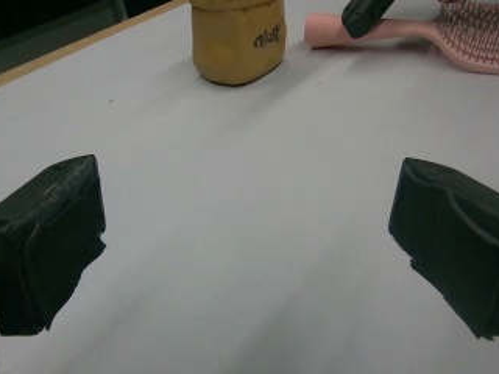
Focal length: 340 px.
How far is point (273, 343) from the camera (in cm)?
13.1
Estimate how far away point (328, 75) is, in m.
0.281
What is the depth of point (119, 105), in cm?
28.9
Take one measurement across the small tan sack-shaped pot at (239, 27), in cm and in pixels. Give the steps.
Real size ≈ 7.7 cm
Edge pixels: (194, 42), (284, 42)
Size in the image = 284 − 194 = 90 px
